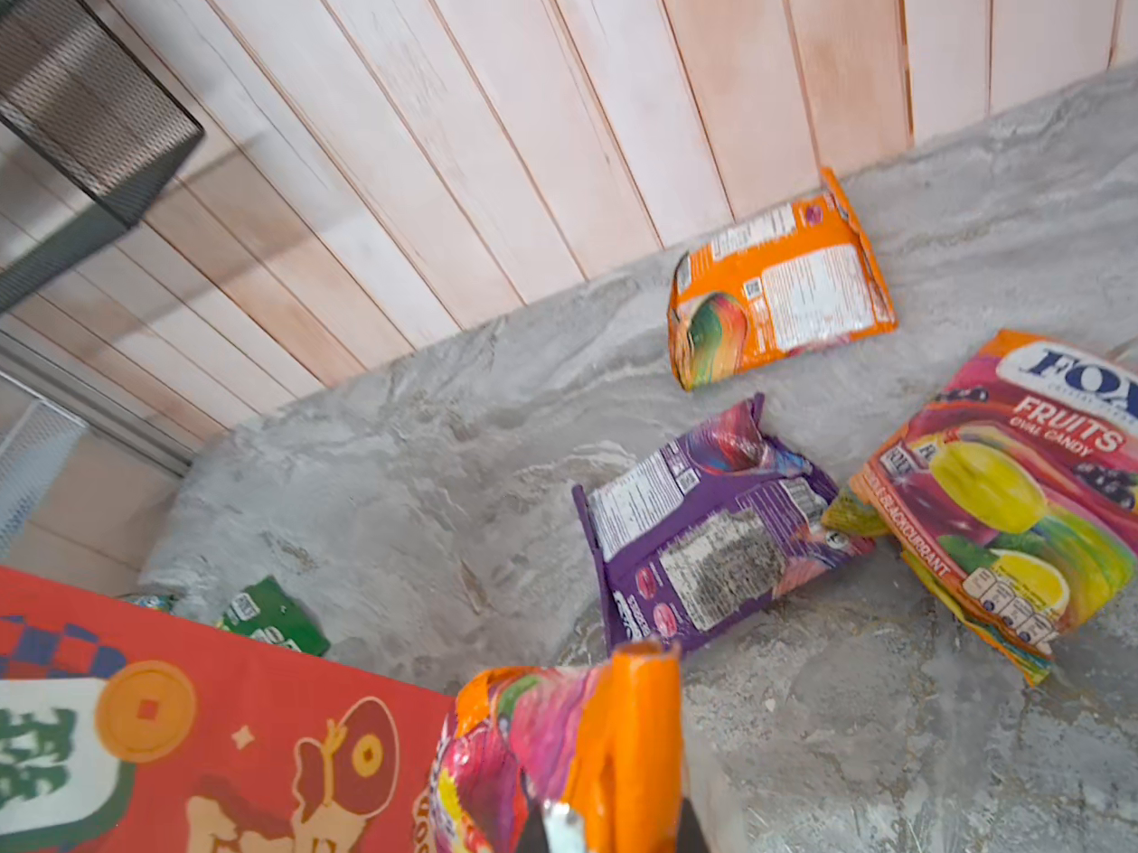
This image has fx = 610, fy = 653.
**Question:** To slide the green packet near x=263, y=614 to the horizontal centre of the photo, which way should it move, right or left?
**Answer:** right

**Question:** Switching sharp focus from the purple packet near x=710, y=538 to the green packet near x=263, y=614, should the focus distance move nearer or farther?
**Answer:** farther

**Question:** If the photo were rotated 180 degrees, would the green packet near x=263, y=614 be to the right or left of the orange packet near x=775, y=290?
**Answer:** right

**Question:** Suppose the planner mirrors the frame horizontally. Which side, right or left, holds the orange packet near x=775, y=290?
**Answer:** left

**Question:** In top-left-origin pixel coordinates, is the y of the purple packet near x=710, y=538 minus the y of the orange packet near x=775, y=290 positive or negative?
**Answer:** positive

